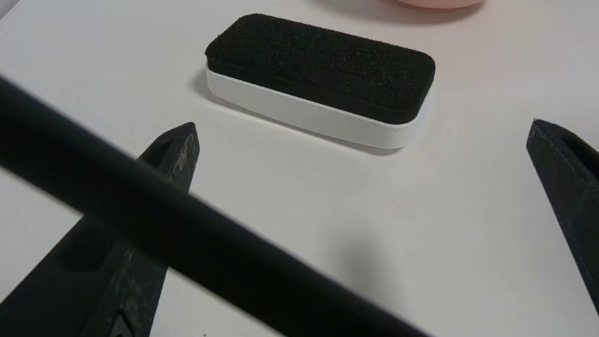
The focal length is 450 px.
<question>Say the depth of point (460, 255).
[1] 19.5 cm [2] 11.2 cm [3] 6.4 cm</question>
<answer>1</answer>
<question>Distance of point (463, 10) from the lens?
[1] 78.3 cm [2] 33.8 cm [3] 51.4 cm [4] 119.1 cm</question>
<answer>2</answer>
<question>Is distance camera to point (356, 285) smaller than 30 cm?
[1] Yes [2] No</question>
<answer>1</answer>
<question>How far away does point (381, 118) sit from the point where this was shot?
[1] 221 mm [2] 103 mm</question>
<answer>1</answer>
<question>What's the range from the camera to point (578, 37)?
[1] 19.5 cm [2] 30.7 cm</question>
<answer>2</answer>
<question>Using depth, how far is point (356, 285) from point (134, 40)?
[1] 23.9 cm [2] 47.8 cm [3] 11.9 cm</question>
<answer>1</answer>
